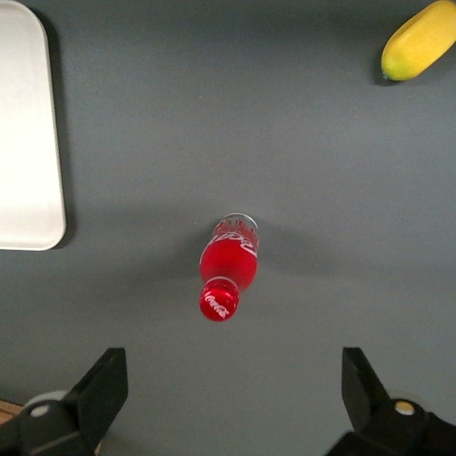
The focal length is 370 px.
- the cap width (real) (centimetres): 2.6
- nearest pick (the cap, the small red coke bottle): cap
